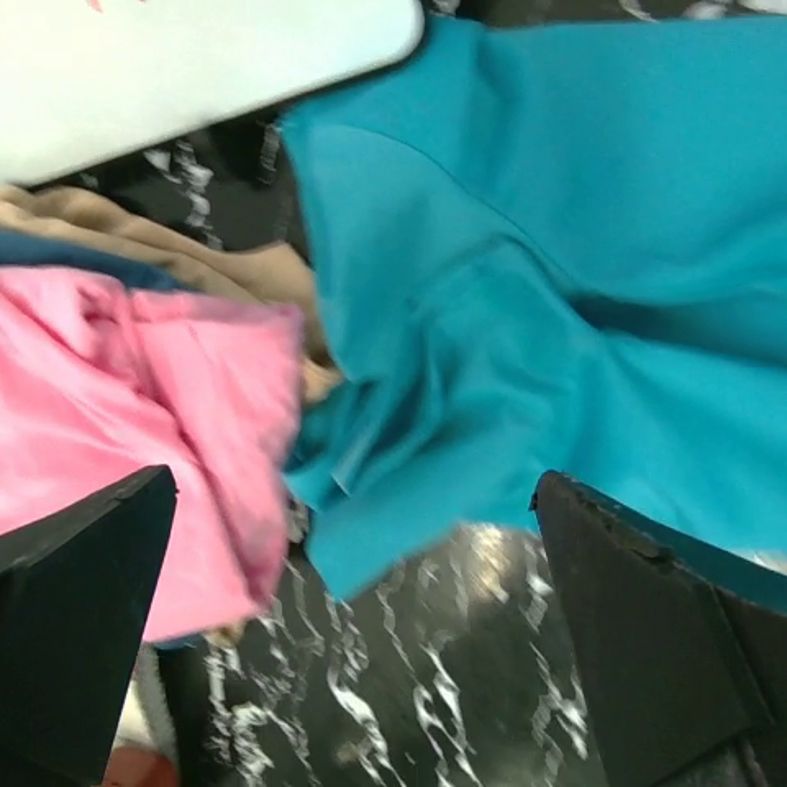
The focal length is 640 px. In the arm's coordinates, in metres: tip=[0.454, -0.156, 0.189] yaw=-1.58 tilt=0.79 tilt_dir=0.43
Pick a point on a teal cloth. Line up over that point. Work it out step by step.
Teal cloth: pixel (599, 238)
Where the gripper would land: (484, 395)
Offset right in the image ≈ 0.041 m
Offset up in the image ≈ 0.067 m
Image right, in the arm's axes = (cos(yaw), sin(yaw)) = (cos(-1.58), sin(-1.58)) = (-0.009, -1.000)
Image up, in the arm's axes = (-sin(yaw), cos(yaw)) = (1.000, -0.009)
Move = offset right × image right + offset up × image up = 0.041 × (-0.009, -1.000) + 0.067 × (1.000, -0.009) = (0.067, -0.042) m
Goal = tip + move = (0.454, -0.156) + (0.067, -0.042) = (0.521, -0.198) m
Length of the move = √(0.067² + (-0.042)²) = 0.079 m
Already lined up (within 0.02 m)? 0.079 ≥ 0.02, so no
